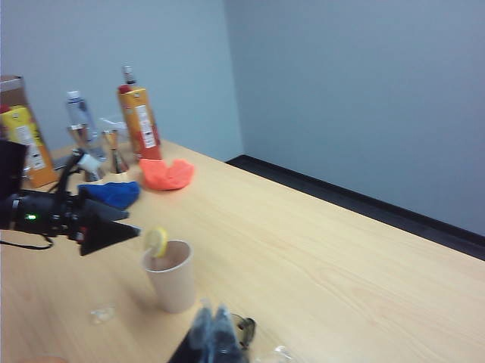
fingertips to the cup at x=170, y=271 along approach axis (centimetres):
28.5
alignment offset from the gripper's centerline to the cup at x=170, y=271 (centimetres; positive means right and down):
[-10.5, 28.5]
